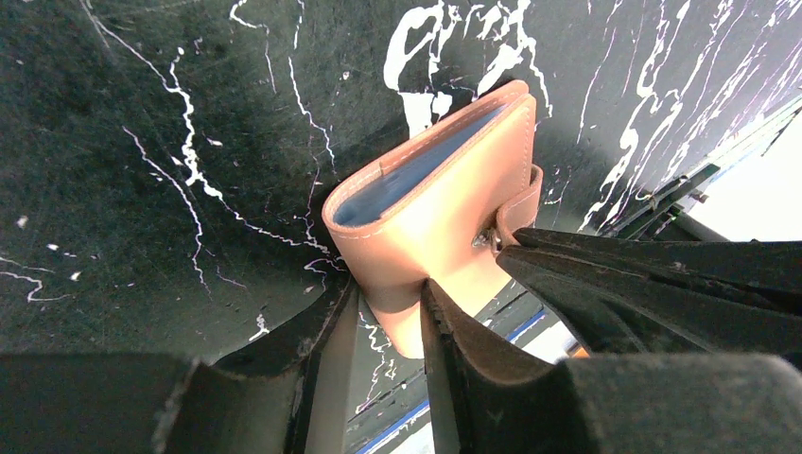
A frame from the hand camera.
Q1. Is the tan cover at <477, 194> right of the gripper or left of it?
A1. Right!

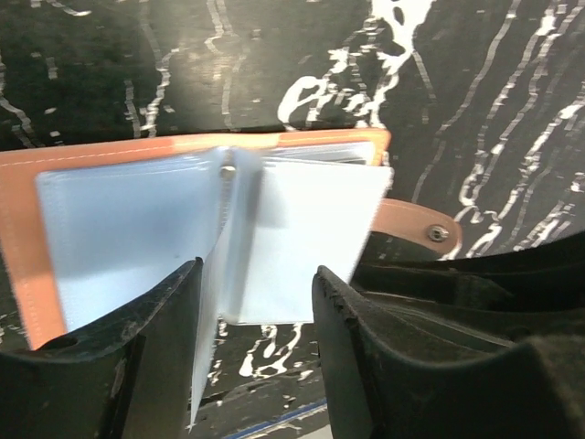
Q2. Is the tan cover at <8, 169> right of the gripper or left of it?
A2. Left!

